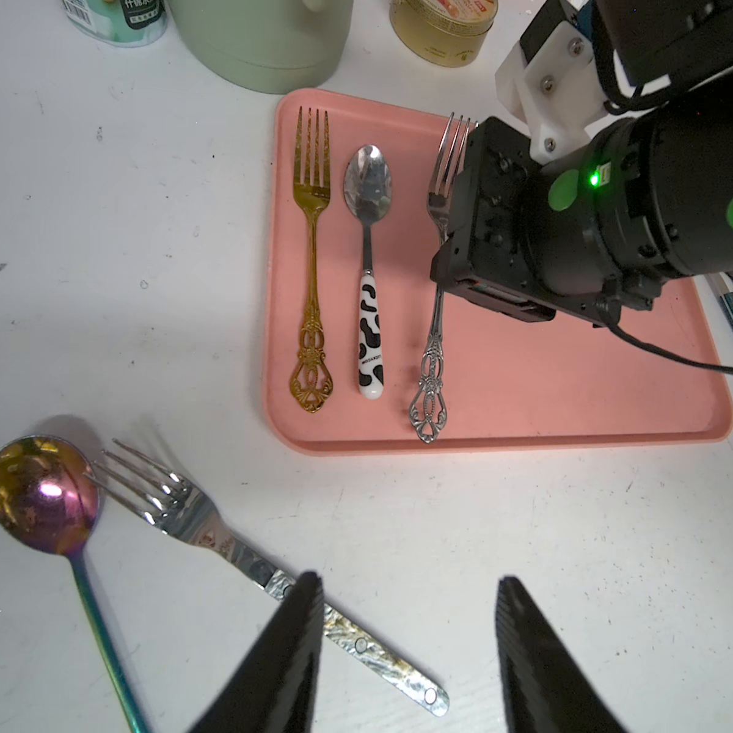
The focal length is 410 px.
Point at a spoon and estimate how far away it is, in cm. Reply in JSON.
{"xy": [366, 179], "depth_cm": 30.6}
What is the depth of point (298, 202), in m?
0.30
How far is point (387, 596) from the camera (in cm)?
23.5
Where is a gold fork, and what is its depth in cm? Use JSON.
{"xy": [313, 385], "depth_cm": 25.6}
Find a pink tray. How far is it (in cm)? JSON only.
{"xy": [545, 385], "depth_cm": 31.3}
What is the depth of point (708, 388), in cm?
36.6
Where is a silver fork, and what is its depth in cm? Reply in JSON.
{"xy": [182, 512], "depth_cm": 21.7}
